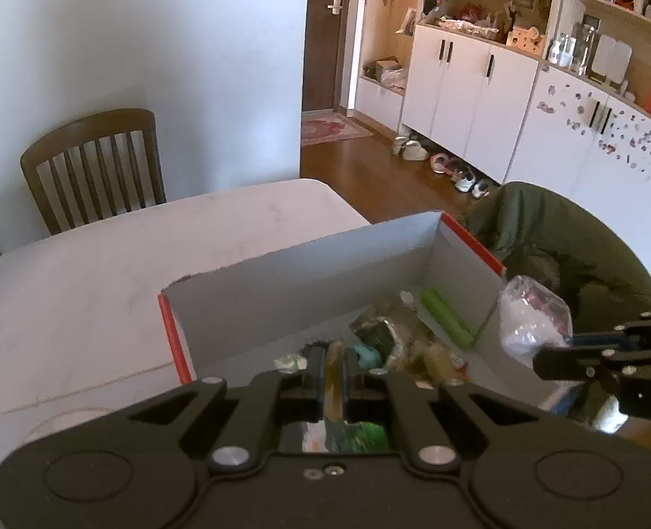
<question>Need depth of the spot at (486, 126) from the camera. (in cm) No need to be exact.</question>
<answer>The spot at (486, 126) sits about 178 centimetres away.</answer>
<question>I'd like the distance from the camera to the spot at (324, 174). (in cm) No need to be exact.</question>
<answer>The camera is 214 centimetres from the spot at (324, 174).</answer>
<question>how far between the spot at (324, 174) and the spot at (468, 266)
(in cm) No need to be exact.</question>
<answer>Somewhere around 191 centimetres.</answer>
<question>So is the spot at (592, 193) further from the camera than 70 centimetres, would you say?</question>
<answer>Yes</answer>
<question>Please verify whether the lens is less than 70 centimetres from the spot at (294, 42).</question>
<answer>No</answer>
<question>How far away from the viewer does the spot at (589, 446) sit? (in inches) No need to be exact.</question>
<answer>2 inches, roughly.</answer>
